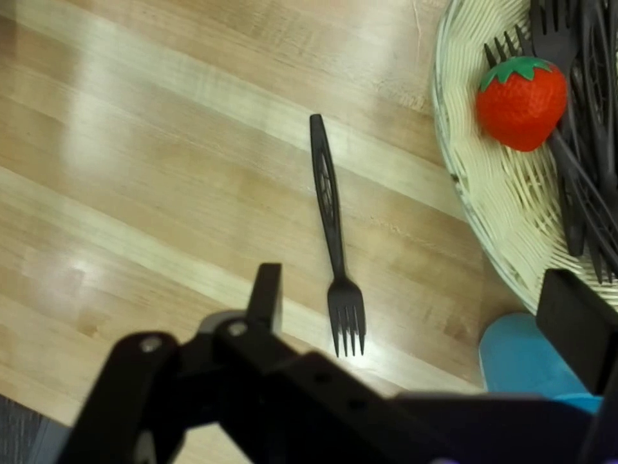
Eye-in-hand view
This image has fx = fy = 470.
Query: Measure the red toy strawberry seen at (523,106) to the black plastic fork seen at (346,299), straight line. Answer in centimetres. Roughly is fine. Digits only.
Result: 17
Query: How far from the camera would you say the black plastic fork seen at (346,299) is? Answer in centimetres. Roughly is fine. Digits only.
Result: 34
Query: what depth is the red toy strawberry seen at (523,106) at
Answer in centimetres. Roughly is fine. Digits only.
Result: 24
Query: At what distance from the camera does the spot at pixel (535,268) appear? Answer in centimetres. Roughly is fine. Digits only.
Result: 29
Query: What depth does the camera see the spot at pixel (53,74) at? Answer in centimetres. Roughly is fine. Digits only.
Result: 35
